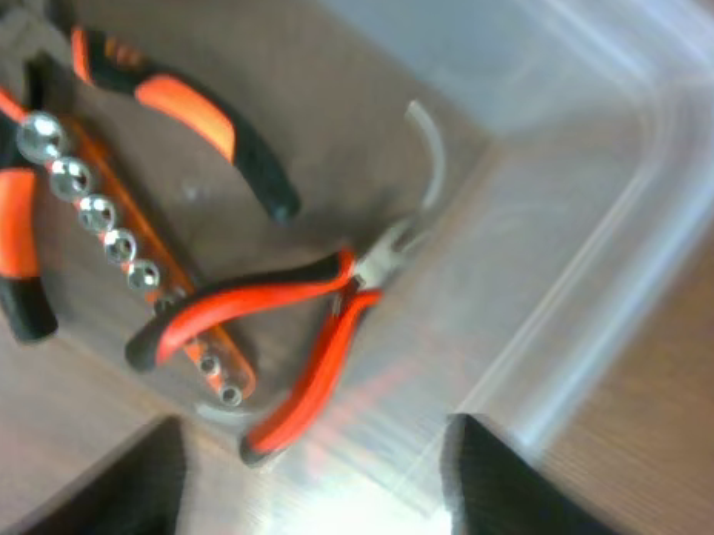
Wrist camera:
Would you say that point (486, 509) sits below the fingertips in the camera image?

Yes

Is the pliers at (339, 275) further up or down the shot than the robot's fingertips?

Up

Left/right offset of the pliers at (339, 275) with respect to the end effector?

Right: 0.9 cm

